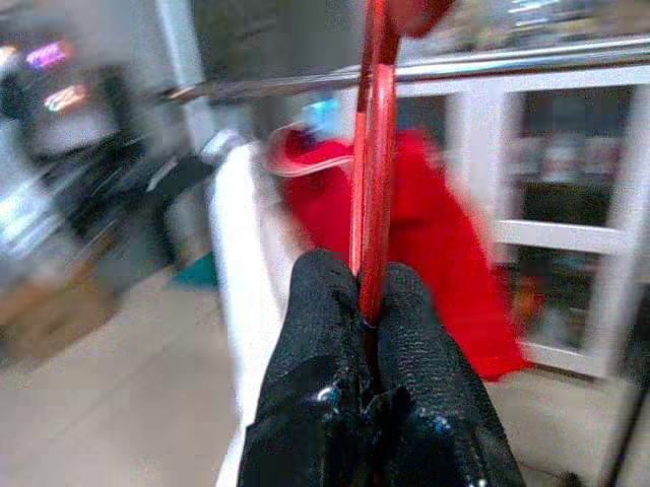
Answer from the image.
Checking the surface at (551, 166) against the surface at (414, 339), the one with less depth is the surface at (414, 339).
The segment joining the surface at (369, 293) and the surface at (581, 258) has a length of one thousand one hundred twenty-two millimetres.
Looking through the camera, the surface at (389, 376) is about sixty-two millimetres away.
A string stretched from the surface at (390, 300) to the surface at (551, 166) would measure one thousand thirty-two millimetres.
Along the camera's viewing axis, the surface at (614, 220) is nine hundred eighteen millimetres out.
